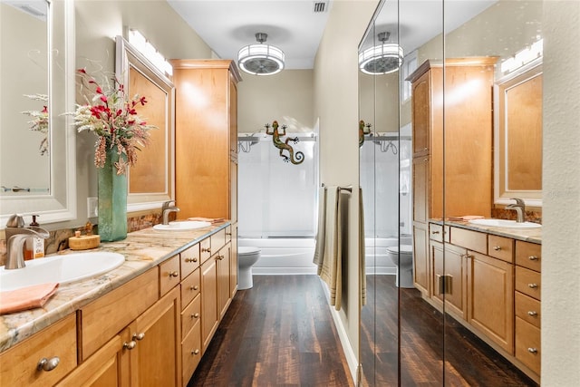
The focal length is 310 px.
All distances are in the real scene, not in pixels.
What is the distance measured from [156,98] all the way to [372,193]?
193 centimetres

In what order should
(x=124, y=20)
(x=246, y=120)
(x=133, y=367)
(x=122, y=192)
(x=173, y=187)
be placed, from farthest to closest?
(x=246, y=120), (x=173, y=187), (x=124, y=20), (x=122, y=192), (x=133, y=367)

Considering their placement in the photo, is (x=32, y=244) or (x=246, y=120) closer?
(x=32, y=244)

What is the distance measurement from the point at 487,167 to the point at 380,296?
1054 millimetres

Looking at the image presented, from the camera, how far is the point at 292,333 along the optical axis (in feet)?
8.15

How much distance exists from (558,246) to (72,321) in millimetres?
1051

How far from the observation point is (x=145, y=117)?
7.67 ft

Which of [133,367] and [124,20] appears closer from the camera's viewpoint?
[133,367]

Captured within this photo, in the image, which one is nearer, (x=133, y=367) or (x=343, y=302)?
(x=133, y=367)

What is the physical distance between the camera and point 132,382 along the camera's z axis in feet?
3.61

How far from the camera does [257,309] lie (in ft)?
9.78

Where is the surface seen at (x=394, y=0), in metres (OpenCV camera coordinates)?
(0.42, -0.78, 1.25)

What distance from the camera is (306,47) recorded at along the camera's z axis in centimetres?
382

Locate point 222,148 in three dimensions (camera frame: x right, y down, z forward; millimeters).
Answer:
(-628, -421, 2883)

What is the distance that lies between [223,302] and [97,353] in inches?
67.7

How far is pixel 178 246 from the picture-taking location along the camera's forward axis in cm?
155

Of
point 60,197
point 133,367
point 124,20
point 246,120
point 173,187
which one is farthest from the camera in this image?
point 246,120

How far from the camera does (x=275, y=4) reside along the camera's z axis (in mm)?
2887

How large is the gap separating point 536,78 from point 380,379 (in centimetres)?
149

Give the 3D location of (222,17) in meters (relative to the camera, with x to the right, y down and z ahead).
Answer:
(-0.68, -1.77, 3.12)

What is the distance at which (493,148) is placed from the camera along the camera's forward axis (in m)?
0.56

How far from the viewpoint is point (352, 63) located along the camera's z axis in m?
2.02

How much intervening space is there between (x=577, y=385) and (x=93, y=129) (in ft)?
6.10
